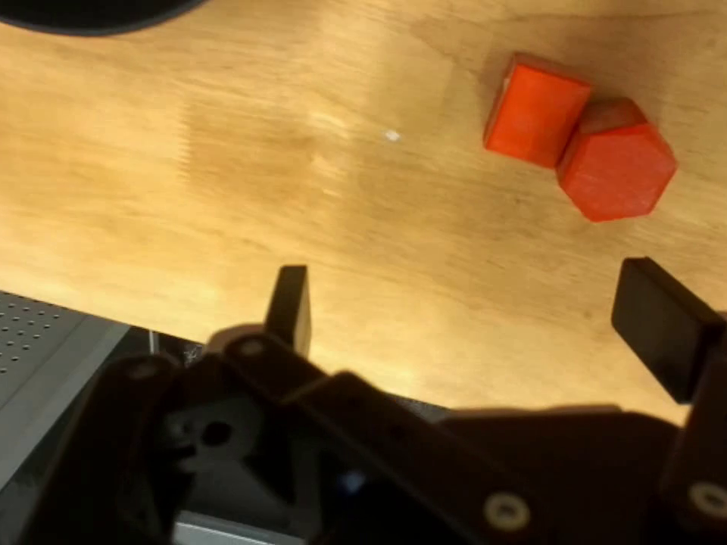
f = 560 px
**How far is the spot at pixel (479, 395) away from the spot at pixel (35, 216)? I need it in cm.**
The distance is about 24.8 centimetres.

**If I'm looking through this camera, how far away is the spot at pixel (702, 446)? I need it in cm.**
Approximately 7.4 centimetres.

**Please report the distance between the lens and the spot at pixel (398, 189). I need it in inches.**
It's 9.5 inches away.

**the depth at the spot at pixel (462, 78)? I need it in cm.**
That's 21.1 centimetres.

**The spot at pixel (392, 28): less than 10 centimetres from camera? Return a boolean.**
False

